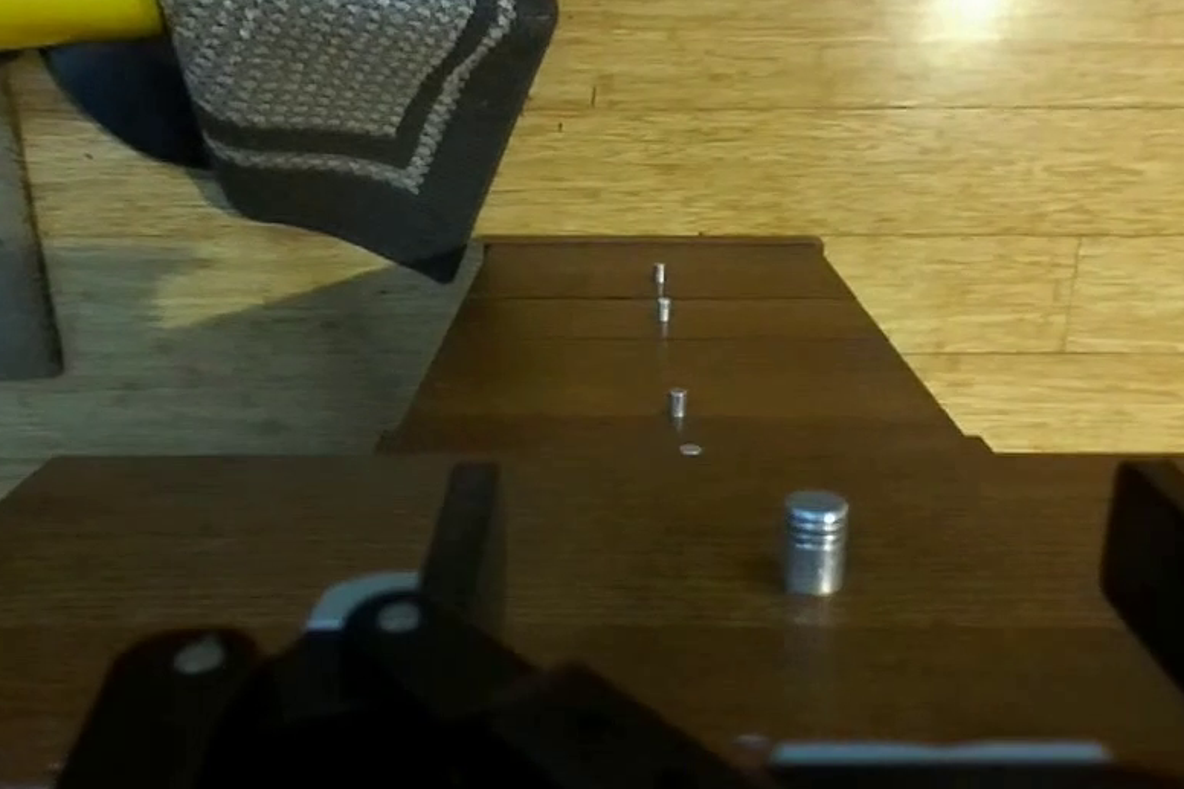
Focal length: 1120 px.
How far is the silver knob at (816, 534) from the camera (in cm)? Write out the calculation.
True span ≈ 1.9 cm
Opposite edges: (814, 597), (818, 492)
Span in the image = √((818 − 814)² + (597 − 492)²) = 105 px
Distance from the camera = focal length × true span / span in the image = 1120 × 1.9 / 105 = 20.3 cm
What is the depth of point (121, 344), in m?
1.252
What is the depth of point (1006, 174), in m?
1.180
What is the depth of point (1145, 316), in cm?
122.9
